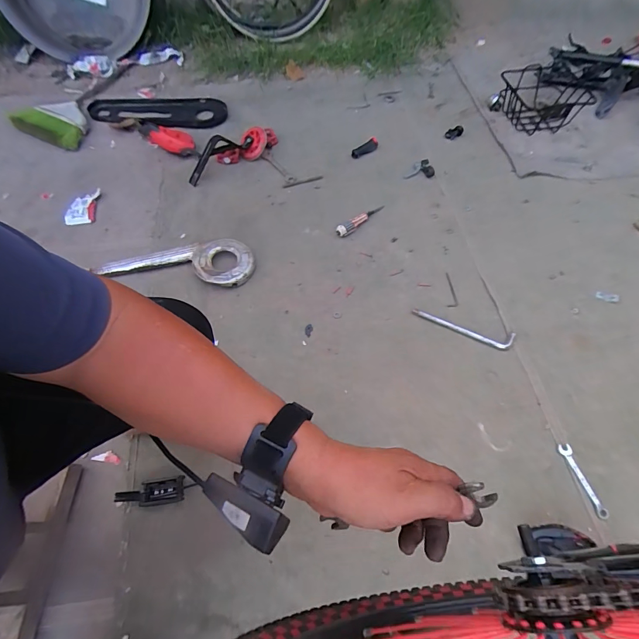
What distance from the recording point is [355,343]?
0.897m

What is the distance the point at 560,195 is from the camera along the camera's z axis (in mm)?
1124

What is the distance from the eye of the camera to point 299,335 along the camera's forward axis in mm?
911

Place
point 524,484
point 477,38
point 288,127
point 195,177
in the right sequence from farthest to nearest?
point 477,38, point 288,127, point 195,177, point 524,484

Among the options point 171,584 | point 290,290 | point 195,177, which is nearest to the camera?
point 171,584

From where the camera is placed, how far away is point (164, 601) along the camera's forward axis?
0.631m

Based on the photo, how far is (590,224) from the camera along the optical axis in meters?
1.065

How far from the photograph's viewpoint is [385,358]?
87.7 centimetres

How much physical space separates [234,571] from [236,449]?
500 mm

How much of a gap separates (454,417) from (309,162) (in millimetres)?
899

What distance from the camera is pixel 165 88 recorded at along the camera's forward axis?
157.1 centimetres

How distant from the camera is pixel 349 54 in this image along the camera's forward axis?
138.5 cm

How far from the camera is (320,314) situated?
3.075ft

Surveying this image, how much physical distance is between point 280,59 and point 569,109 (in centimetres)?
105.8

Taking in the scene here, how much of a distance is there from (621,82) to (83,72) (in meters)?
2.067

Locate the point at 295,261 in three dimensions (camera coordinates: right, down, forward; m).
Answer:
(-0.066, -0.160, 1.030)

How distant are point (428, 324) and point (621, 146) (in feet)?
3.239

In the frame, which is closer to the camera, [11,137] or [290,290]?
[290,290]

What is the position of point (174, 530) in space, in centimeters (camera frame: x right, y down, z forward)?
(-26.7, 38.9, 68.3)

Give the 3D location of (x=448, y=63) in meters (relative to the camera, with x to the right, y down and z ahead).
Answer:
(0.500, -0.991, 1.432)

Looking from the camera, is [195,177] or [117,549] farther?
[195,177]

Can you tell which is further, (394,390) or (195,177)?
(195,177)

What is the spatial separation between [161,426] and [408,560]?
1.895 feet
